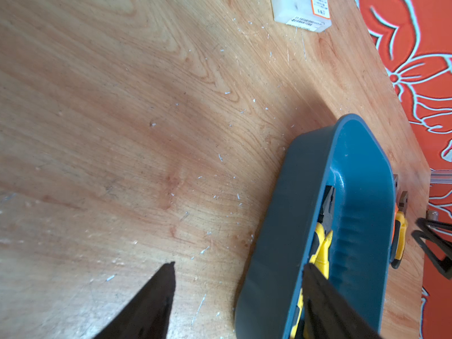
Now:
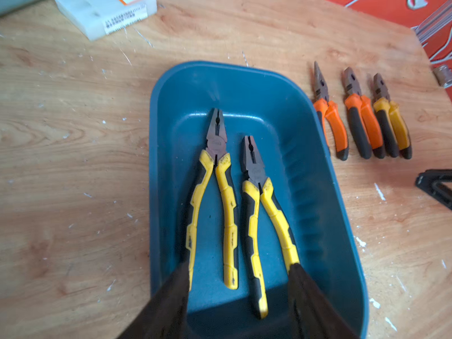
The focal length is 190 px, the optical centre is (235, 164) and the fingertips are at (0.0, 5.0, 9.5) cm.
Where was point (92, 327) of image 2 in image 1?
[179, 278]
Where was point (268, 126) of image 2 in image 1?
[343, 187]
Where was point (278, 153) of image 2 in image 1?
[339, 212]
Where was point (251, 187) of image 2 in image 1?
[321, 230]
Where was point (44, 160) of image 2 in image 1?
[205, 102]
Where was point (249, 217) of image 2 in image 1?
[312, 254]
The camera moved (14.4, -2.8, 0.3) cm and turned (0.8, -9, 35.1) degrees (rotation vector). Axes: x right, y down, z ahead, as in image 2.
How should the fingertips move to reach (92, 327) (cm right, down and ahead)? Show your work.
In image 1: (179, 278)
Lens distortion: small
Without the rotation = (179, 278) rotated by (-0.8, 9, -35.1) degrees = (284, 284)
Shift in x = 284 − 92 = 192 px
Pixels from centre = 284 − 235 = 49 px
Depth = (focal length × move right − pixels from centre × move ahead) / shift = (190 × 14.4 − 49 × 0.3) / 192 = (2736 − 14.7) / 192 = 2721.3 / 192 = 14.2 cm
Right of the camera ≈ -10.8 cm
Down from the camera ≈ 11.4 cm
Offset = (right, down, depth) − fingertips = (-10.8, 11.4, 14.2) − (0.0, 5.0, 9.5) = (-10.8, 6.4, 4.7) cm
Would closing now pinch that exact spot? no
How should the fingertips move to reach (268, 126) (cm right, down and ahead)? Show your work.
In image 1: (343, 187)
Lens distortion: small
Without the rotation = (343, 187) rotated by (-0.8, 9, -35.1) degrees = (378, 109)
Shift in x = 378 − 268 = 110 px
Pixels from centre = 378 − 235 = 143 px
Depth = (focal length × move right − pixels from centre × move ahead) / shift = (190 × 14.4 − 143 × 0.3) / 110 = (2736 − 42.9) / 110 = 2693.1 / 110 = 24.5 cm
Right of the camera ≈ 4.3 cm
Down from the camera ≈ -4.6 cm
Offset = (right, down, depth) − fingertips = (4.3, -4.6, 24.5) − (0.0, 5.0, 9.5) = (4.3, -9.6, 15.0) cm
Would closing now pinch that exact spot? no
